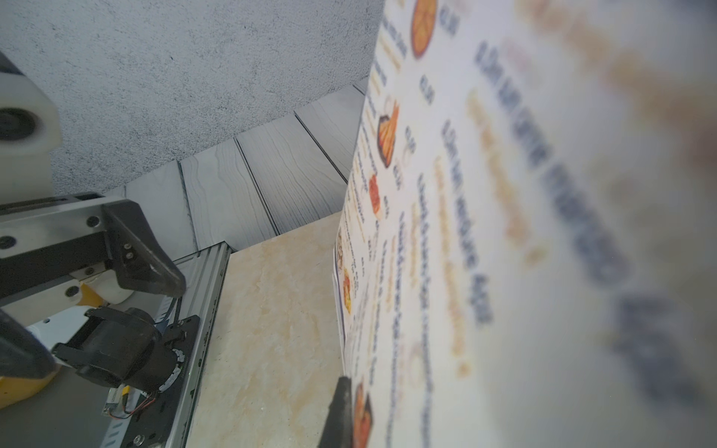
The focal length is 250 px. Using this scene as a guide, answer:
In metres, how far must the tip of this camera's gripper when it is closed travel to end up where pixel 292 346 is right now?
0.34

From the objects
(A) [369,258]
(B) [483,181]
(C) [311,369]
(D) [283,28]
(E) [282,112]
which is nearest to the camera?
(B) [483,181]

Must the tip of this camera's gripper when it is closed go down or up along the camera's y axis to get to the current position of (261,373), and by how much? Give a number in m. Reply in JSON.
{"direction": "down", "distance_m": 0.142}

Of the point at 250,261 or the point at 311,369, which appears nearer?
the point at 311,369

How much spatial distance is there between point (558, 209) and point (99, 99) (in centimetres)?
63.1

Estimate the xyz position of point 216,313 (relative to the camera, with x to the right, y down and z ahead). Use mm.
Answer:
(-279, 141, 507)

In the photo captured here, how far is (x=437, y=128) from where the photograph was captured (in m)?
0.06

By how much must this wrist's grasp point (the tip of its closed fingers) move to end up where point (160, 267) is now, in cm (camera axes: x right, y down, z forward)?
(-13.4, -3.2, 7.7)

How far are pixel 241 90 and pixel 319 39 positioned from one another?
0.538ft

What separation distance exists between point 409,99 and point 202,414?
47.2 centimetres

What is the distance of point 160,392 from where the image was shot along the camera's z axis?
39.5 cm

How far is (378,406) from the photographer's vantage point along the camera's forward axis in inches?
2.71

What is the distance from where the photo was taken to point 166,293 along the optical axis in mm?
175

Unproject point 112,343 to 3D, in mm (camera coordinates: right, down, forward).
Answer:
(-313, 126, 324)

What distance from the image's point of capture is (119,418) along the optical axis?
389mm

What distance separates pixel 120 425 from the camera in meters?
0.39

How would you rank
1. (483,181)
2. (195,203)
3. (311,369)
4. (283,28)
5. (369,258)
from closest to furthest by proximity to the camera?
(483,181) → (369,258) → (311,369) → (283,28) → (195,203)

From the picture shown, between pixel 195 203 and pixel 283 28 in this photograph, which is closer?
pixel 283 28

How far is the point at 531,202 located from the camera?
0.133 feet

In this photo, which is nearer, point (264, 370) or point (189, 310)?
point (264, 370)

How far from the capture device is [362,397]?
0.07 m

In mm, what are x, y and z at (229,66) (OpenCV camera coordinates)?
(-214, -274, 430)

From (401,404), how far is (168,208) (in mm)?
657

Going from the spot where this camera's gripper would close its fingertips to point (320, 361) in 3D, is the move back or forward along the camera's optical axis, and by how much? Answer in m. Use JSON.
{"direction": "forward", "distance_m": 0.272}

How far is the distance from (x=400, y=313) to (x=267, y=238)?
0.63 metres

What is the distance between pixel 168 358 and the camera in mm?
402

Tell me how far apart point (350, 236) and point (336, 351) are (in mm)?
275
